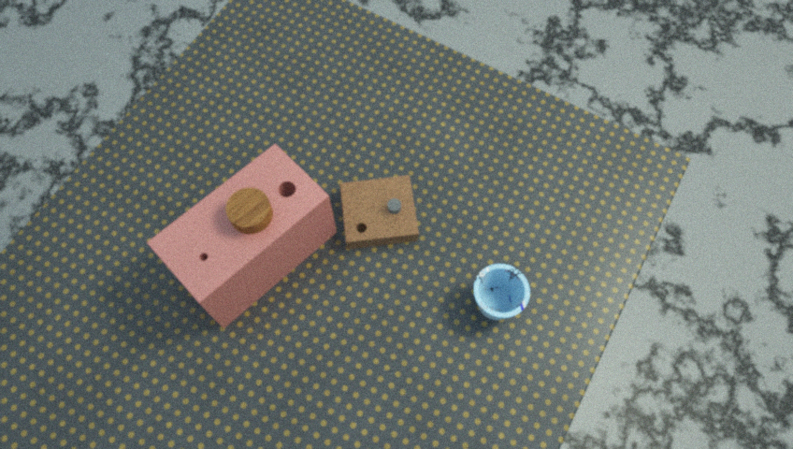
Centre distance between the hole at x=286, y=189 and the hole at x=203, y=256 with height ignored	8.6 cm
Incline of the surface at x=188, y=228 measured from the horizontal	0 deg
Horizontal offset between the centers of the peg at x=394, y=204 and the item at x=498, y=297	12.4 cm
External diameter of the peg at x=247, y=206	3.5 cm
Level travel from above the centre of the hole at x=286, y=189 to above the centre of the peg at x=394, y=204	9.0 cm
